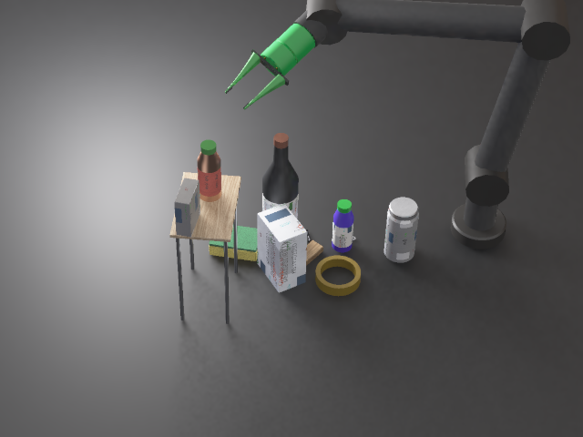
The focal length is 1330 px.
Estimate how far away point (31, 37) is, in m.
3.429
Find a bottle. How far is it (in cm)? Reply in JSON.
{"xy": [342, 227], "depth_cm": 284.6}
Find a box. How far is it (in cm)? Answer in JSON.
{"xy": [281, 248], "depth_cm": 272.0}
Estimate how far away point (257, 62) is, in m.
2.769
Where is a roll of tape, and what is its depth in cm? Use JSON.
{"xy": [333, 288], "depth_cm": 279.3}
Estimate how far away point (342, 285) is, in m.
2.798
